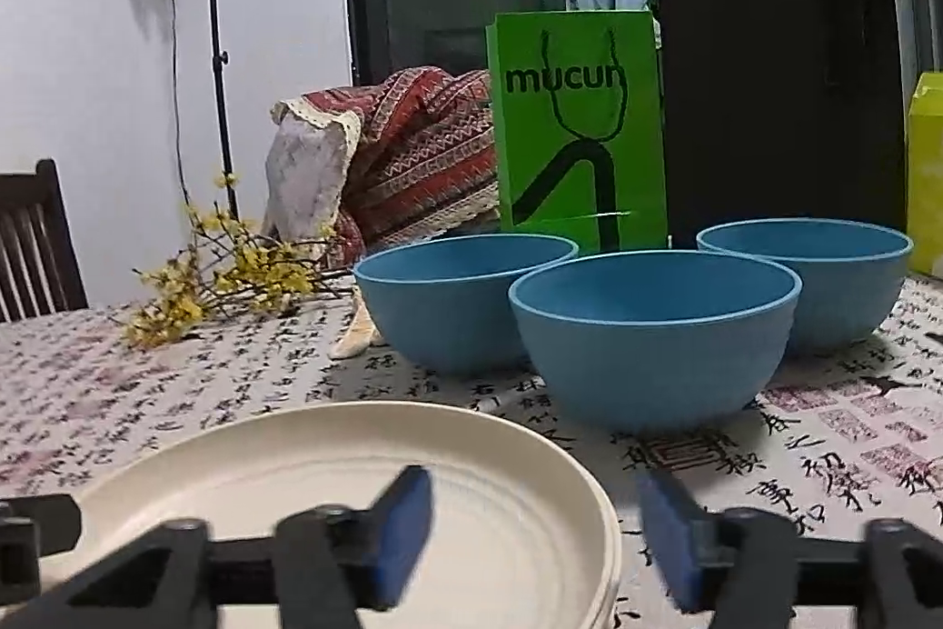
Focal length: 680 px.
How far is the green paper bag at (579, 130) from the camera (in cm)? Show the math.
Real size: about 18.1 cm
Endpoints: (495, 137), (661, 125)
Size in the image = sqrt((661 - 495)^2 + (137 - 125)^2) = 166 px
Distance from the camera = focal length * real size / size in the image = 680 * 18.1 / 166 = 74.1 cm
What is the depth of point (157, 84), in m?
1.776
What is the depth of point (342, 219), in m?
1.146
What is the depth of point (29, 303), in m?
1.021
